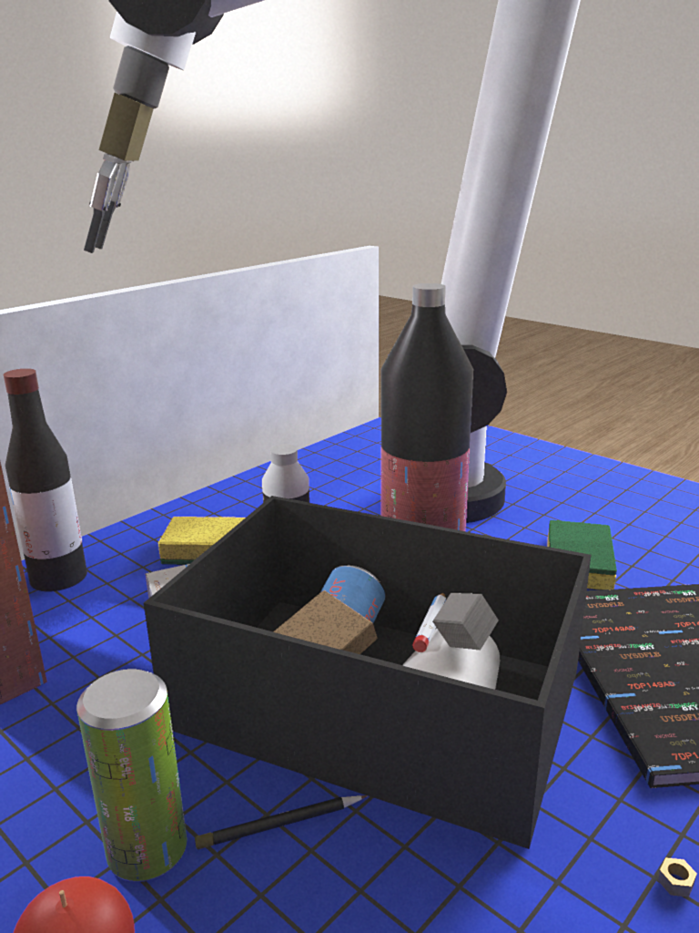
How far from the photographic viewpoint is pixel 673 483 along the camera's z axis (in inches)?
41.28

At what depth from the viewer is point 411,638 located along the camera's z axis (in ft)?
2.420

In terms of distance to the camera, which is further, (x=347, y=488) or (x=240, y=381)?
(x=240, y=381)

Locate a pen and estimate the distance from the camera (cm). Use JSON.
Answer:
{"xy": [274, 821], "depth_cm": 54.1}

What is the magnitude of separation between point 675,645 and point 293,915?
0.413 m

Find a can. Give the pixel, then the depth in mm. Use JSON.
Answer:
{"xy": [134, 773], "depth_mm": 468}

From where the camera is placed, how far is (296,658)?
54.6cm

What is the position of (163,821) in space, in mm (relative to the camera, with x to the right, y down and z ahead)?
(-118, 224, 493)

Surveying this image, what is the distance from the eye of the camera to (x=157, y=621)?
0.591 meters

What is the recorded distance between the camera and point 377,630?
2.462 feet

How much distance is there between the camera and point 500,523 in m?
0.952

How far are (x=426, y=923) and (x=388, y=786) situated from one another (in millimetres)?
96

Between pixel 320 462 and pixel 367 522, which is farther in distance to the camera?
pixel 320 462

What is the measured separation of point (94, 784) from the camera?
480 mm

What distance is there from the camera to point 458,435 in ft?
2.420

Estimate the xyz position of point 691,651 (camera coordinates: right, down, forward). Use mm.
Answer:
(305, 165, 698)

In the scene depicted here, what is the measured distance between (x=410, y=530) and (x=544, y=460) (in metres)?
0.485

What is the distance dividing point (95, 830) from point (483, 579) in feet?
1.192

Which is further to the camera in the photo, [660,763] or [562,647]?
[660,763]
